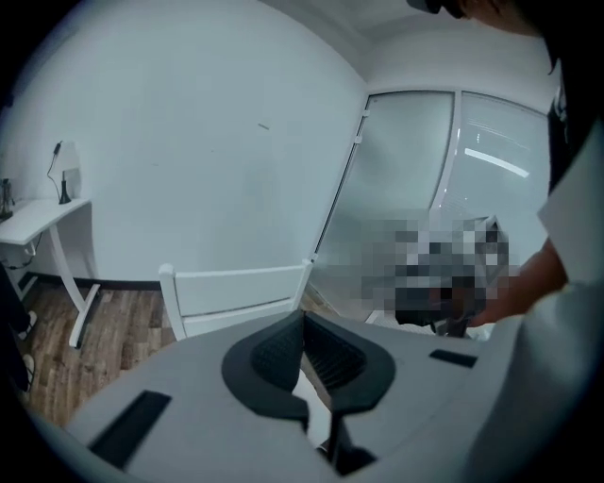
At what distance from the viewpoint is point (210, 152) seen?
0.798 meters

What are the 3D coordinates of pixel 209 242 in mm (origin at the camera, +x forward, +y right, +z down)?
(1074, -773, 17)

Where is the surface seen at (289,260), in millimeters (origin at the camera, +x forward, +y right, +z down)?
(1683, -144, 239)

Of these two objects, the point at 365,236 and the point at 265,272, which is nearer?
the point at 265,272

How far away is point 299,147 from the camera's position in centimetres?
112.5

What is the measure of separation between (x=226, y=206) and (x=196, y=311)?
0.949 meters

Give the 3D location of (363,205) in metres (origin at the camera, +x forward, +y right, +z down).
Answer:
(1.337, 0.625, -0.358)

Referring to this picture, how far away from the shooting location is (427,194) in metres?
0.876

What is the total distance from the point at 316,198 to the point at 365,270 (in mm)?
894

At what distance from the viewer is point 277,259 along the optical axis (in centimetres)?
157.8

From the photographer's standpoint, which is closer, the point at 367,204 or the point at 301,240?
the point at 367,204

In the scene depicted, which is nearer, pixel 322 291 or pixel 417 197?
pixel 417 197

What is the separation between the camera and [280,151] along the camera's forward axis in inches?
41.79

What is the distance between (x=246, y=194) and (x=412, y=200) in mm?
1364

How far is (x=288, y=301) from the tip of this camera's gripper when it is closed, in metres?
0.373

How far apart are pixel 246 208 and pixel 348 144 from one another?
1.293m

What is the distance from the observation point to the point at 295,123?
3.286 feet

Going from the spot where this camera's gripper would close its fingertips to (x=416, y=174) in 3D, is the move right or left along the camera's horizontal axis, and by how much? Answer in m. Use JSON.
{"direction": "right", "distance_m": 0.952}

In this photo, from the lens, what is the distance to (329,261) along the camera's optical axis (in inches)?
65.18

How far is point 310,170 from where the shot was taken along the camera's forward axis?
128.8 cm

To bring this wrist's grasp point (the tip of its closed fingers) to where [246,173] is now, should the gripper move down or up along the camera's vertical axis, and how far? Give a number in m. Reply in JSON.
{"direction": "up", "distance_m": 0.580}

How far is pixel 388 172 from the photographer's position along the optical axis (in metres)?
1.125

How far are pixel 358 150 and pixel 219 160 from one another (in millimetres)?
1376

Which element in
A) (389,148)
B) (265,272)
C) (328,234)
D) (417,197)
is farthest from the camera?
(328,234)

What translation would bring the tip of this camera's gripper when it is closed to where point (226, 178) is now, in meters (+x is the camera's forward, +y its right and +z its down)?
(0.831, -0.569, -0.517)

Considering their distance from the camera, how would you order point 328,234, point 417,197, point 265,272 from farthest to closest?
point 328,234 → point 417,197 → point 265,272

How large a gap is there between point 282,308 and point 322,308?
1.237 metres
